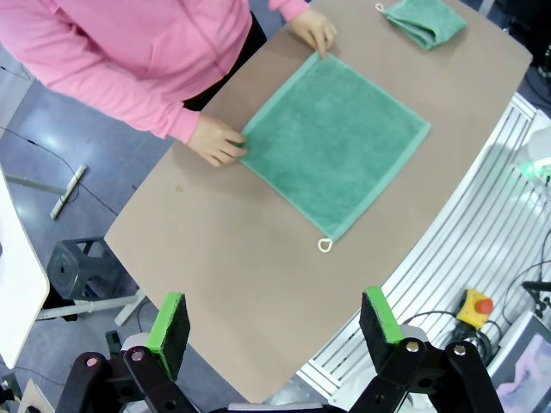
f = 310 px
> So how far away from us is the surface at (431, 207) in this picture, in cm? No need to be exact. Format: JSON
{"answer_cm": 61}
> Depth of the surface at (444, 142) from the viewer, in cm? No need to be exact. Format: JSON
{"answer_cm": 62}
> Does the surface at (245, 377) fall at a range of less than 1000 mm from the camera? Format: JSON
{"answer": true}
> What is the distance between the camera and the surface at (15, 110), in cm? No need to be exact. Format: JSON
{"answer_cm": 236}
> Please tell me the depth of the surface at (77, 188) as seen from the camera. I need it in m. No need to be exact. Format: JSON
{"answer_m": 1.93}
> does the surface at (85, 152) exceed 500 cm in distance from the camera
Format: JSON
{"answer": false}
